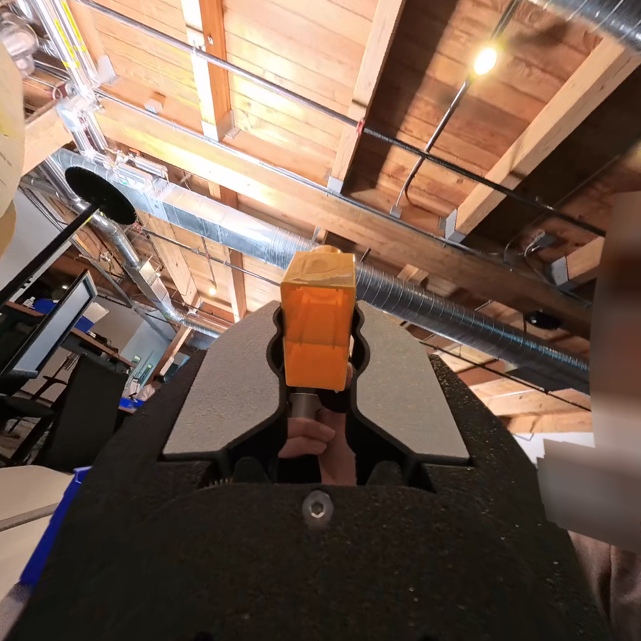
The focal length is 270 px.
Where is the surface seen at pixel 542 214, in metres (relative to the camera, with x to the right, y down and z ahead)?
(2.034, -0.974, 2.462)

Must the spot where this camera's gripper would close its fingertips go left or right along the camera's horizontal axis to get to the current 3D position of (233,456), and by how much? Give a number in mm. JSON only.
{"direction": "left", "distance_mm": 20}

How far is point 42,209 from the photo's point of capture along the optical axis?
4.049m

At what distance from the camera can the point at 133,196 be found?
2.737 meters

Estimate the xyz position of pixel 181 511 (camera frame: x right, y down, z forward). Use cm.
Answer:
(-2.5, 3.5, 4.9)

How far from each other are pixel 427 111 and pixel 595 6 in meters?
1.068

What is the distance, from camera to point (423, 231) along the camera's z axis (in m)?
2.556

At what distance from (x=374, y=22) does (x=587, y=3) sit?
1.002 m

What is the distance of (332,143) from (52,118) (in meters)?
2.381

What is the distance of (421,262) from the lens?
266.8 centimetres

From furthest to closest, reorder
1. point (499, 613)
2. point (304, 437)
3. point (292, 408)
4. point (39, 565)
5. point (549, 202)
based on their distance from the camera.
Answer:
point (549, 202)
point (39, 565)
point (292, 408)
point (304, 437)
point (499, 613)

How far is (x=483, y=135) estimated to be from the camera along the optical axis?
2085mm

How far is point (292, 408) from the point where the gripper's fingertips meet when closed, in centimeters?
13.4

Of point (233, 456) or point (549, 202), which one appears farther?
point (549, 202)

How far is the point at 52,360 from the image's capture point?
4.911m

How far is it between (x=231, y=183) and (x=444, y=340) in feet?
12.000

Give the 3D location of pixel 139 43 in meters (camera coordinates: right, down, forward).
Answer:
(-1.554, -2.374, 2.308)

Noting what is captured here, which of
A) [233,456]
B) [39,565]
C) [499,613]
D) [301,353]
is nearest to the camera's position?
[499,613]

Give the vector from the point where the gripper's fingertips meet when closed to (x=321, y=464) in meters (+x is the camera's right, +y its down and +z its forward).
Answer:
(0.002, 0.126, 0.077)

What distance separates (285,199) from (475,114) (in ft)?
5.333

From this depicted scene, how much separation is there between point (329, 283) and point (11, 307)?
262.5 centimetres

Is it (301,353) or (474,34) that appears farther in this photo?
(474,34)

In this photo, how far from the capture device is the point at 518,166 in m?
1.943

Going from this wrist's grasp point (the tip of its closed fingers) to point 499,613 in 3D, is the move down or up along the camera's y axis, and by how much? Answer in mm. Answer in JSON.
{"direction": "down", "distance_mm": 50}

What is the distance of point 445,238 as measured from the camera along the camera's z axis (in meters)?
2.669

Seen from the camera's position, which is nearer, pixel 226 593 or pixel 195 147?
pixel 226 593

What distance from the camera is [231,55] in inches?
85.73
